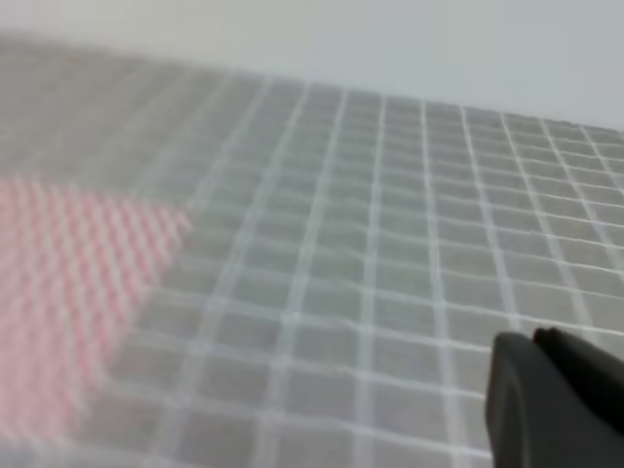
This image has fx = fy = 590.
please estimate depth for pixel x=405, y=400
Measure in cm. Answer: 32.3
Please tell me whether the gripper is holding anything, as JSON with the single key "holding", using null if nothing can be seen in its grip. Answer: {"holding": null}
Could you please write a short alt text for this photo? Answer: Blurry grey surface with pale grid lines
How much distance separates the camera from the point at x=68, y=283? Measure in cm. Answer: 37.5
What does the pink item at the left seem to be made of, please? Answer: It seems to be made of fabric, though the blur makes it hard to be certain.
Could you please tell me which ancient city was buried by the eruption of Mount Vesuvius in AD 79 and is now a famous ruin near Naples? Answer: The city was Pompeii.
